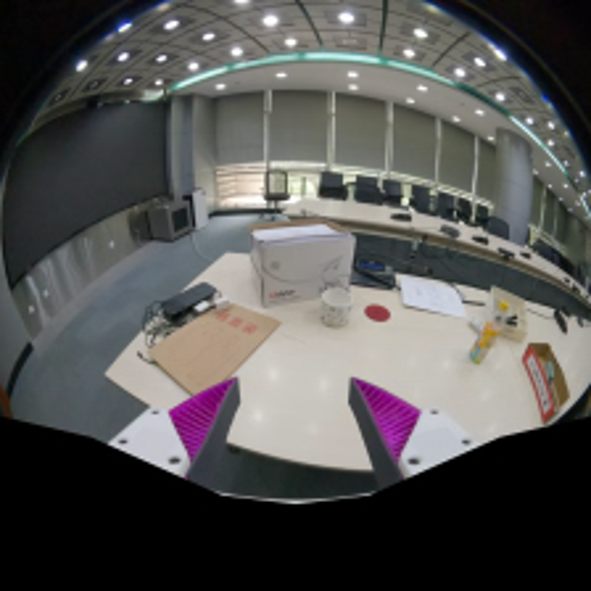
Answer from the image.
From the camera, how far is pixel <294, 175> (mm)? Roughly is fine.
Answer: 4741 mm
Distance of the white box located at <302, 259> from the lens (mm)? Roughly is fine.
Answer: 692 mm
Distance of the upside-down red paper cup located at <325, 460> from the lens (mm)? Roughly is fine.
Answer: No upside-down red paper cup in this image
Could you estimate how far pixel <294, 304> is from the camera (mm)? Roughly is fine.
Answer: 776 mm
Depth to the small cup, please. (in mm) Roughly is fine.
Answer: 634 mm
